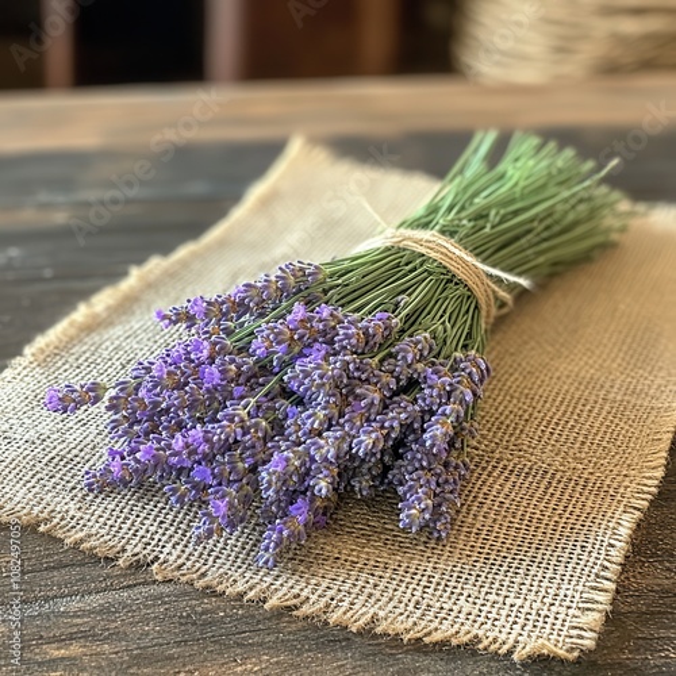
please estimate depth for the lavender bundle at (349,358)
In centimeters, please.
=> 60.4cm, roughly.
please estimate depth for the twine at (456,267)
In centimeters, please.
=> 68.8cm, roughly.
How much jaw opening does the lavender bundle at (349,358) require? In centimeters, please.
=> Somewhere near 11.8cm.
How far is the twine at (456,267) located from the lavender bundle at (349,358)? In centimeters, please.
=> About 10.4cm, straight-line.
